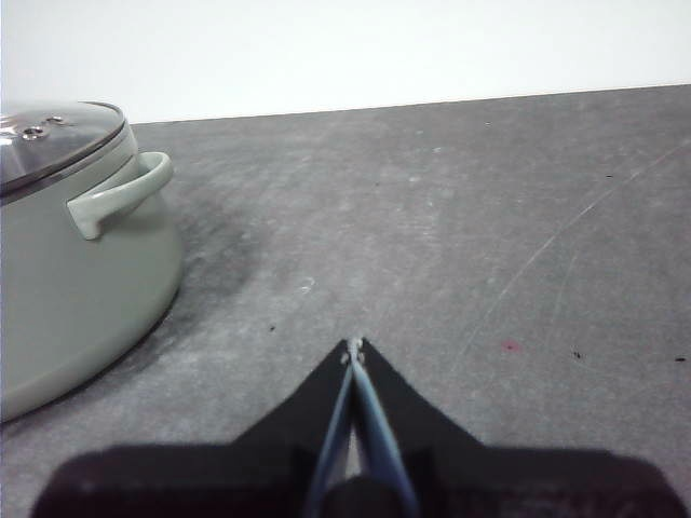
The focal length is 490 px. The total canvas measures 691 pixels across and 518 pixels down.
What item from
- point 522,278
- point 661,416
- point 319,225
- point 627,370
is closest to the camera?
point 661,416

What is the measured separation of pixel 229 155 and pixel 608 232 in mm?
480

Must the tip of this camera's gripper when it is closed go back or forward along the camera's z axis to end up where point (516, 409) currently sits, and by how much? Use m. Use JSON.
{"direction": "forward", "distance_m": 0.125}

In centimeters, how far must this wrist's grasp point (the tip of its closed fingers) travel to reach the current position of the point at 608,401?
18.7

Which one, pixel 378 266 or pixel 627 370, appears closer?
pixel 627 370

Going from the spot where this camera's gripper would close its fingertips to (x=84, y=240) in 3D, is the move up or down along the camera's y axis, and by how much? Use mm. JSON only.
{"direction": "up", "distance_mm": 36}

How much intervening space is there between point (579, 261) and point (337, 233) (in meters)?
0.203

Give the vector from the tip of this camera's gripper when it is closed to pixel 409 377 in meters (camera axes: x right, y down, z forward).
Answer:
(0.033, 0.045, 0.154)

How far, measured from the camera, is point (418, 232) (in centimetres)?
42.7

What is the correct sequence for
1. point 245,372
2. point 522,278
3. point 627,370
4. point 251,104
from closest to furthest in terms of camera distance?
1. point 627,370
2. point 245,372
3. point 522,278
4. point 251,104

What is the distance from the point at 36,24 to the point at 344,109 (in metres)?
0.542

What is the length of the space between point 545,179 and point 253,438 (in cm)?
45.9

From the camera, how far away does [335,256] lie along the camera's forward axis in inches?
16.27

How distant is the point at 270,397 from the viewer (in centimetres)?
29.0

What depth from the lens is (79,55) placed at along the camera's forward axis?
0.831 metres

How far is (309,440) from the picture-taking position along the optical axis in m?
0.079

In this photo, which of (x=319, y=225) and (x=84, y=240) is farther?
(x=319, y=225)

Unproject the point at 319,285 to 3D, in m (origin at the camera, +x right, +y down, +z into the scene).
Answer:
(-0.027, 0.022, 0.381)

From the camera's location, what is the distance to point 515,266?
0.366 m

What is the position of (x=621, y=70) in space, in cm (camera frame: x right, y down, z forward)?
(36.4, -25.5, 66.7)

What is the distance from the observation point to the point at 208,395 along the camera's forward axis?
298 mm

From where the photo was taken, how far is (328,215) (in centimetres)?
48.0

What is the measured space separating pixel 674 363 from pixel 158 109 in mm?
848

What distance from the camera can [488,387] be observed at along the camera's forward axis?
0.898 ft

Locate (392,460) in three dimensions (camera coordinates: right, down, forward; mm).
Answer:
(6, 33, 79)

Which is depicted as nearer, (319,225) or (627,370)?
(627,370)

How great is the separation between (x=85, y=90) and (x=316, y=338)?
786 mm
